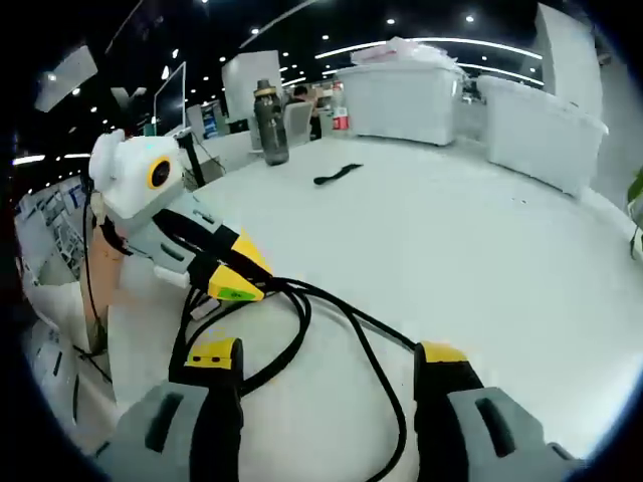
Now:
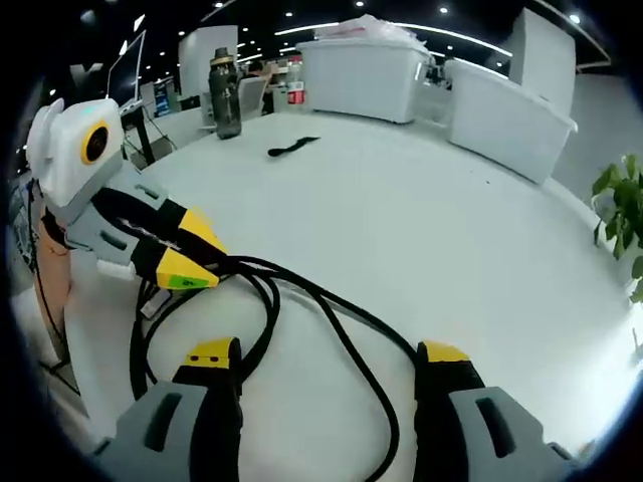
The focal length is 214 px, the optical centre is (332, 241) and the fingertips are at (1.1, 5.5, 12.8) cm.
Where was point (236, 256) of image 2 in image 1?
[281, 278]
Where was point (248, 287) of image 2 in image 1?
[288, 303]
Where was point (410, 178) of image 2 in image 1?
[446, 202]
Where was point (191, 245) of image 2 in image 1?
[241, 264]
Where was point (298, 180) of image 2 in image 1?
[341, 207]
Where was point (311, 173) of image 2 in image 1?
[354, 200]
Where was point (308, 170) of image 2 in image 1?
[351, 197]
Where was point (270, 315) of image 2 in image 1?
[302, 327]
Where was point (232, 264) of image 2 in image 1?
[277, 284]
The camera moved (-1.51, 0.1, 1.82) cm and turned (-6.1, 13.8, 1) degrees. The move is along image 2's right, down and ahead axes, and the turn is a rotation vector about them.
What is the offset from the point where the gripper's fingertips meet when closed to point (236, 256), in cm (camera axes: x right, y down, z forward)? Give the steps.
Match in image 1: (281, 278)
Lens distortion: too large to triangulate
Depth ≈ 15.8 cm
Right of the camera ≈ -7.7 cm
Down from the camera ≈ 1.2 cm
Offset = (right, down, depth) − fingertips = (-7.7, 1.2, 15.8) − (1.1, 5.5, 12.8) = (-8.8, -4.3, 3.0) cm
Between the fingers? no
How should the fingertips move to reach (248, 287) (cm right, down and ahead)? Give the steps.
Match in image 1: (288, 303)
Lens distortion: too large to triangulate
Depth ≈ 14.7 cm
Right of the camera ≈ -6.2 cm
Down from the camera ≈ 3.5 cm
Offset = (right, down, depth) − fingertips = (-6.2, 3.5, 14.7) − (1.1, 5.5, 12.8) = (-7.3, -2.0, 1.9) cm
Between the fingers? no
